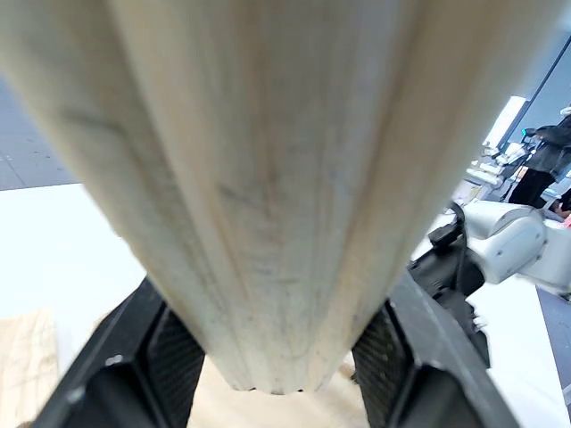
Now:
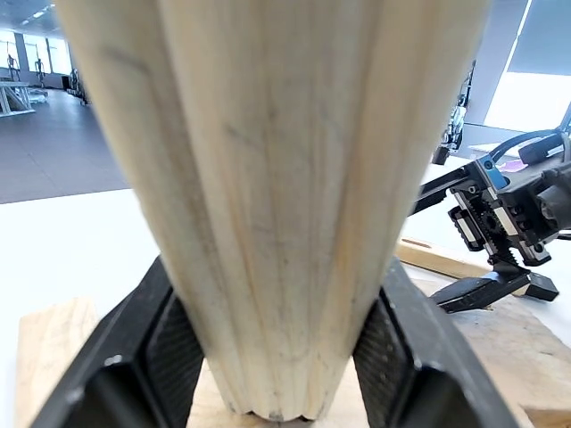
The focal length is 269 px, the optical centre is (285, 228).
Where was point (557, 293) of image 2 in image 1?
hidden
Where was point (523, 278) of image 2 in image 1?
hidden
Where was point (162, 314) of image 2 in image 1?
on the gripper
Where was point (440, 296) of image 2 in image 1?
hidden
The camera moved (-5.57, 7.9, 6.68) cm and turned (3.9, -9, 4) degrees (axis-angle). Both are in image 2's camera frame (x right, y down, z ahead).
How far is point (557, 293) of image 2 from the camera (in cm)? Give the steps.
In image 1: hidden, so can't triangulate
Depth ≈ 24.8 cm
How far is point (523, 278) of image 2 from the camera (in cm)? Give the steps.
In image 1: hidden, so can't triangulate
Depth ≈ 18.5 cm
